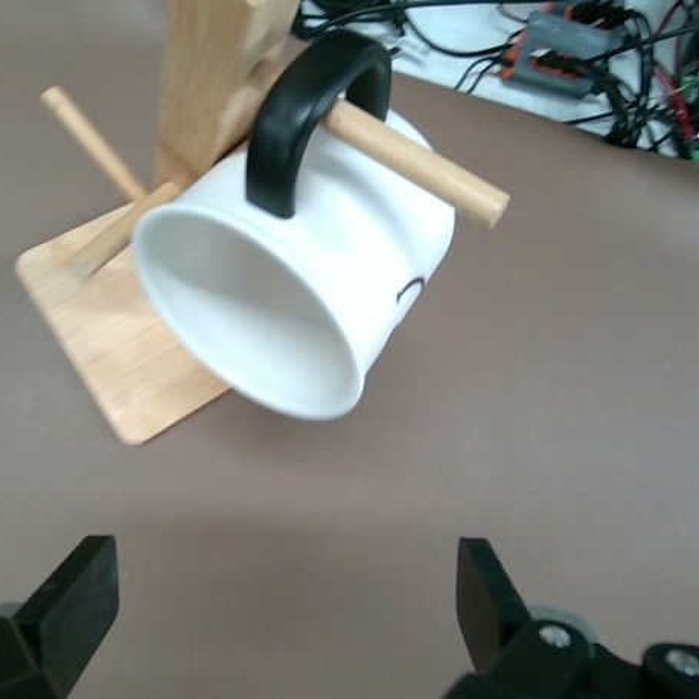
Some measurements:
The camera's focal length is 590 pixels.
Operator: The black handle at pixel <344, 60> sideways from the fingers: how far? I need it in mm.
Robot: 16 to the right
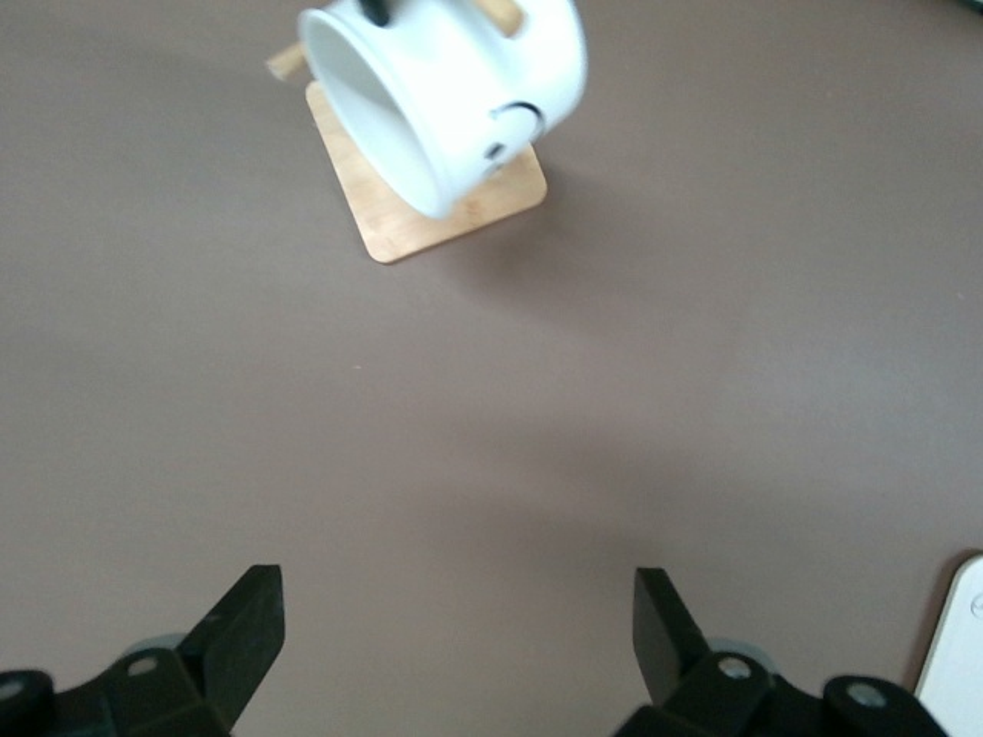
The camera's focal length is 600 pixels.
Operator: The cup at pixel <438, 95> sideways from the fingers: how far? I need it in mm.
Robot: 11 to the left
